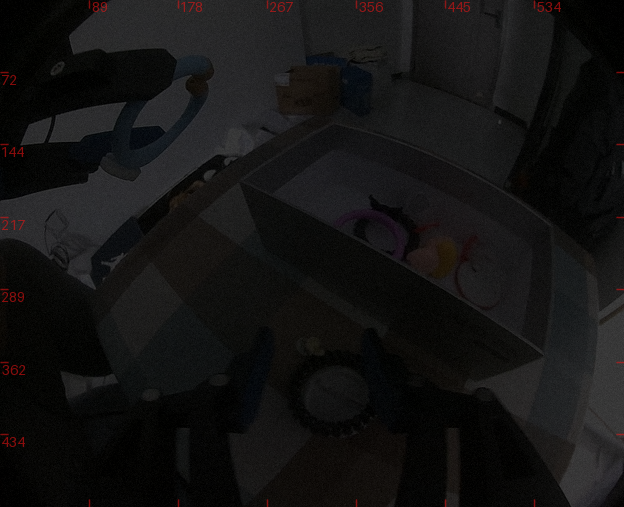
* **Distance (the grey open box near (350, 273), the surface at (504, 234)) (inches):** 5
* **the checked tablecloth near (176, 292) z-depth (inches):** 6
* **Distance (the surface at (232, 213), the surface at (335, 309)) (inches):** 5
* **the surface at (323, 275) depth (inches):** 6
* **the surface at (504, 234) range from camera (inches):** 5
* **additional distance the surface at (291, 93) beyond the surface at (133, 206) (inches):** 5
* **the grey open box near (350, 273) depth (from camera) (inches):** 5
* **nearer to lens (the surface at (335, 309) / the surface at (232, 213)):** surface at (335, 309)
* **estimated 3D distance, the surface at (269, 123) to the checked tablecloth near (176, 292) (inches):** 42
